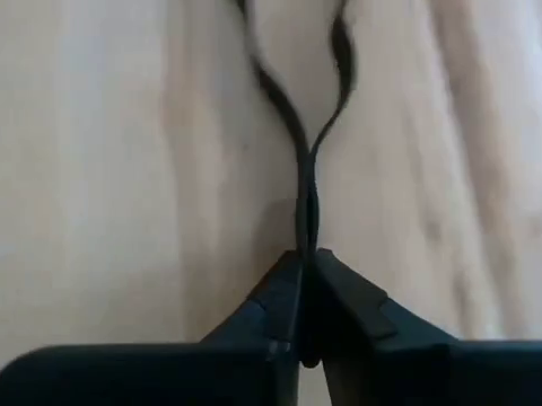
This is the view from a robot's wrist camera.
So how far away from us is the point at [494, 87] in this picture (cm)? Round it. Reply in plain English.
Roughly 13 centimetres from the viewpoint.
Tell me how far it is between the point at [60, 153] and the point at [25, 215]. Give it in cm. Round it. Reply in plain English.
Straight line: 2 centimetres.
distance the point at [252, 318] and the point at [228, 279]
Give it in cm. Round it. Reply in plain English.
I get 5 centimetres.
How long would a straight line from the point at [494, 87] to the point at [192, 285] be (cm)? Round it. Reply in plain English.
Best guess: 12 centimetres.
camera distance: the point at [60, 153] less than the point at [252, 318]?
No.
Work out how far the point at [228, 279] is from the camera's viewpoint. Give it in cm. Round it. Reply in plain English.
Estimated at 11 centimetres.
